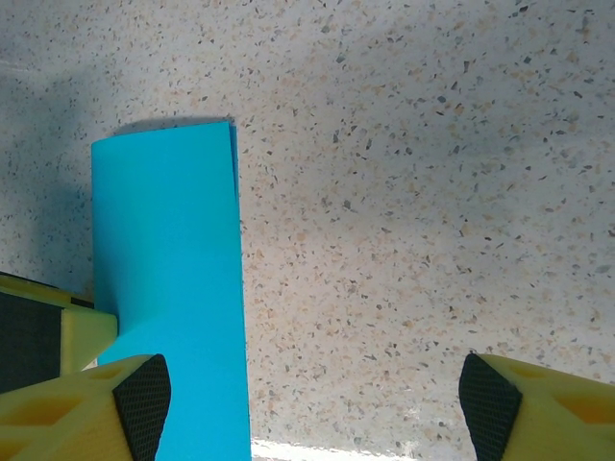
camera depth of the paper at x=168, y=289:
8.2 inches.
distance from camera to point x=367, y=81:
6.6 inches.
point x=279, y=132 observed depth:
7.3 inches.
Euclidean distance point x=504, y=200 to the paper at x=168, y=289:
6.7 inches.
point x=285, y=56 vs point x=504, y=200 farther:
Point x=285, y=56.
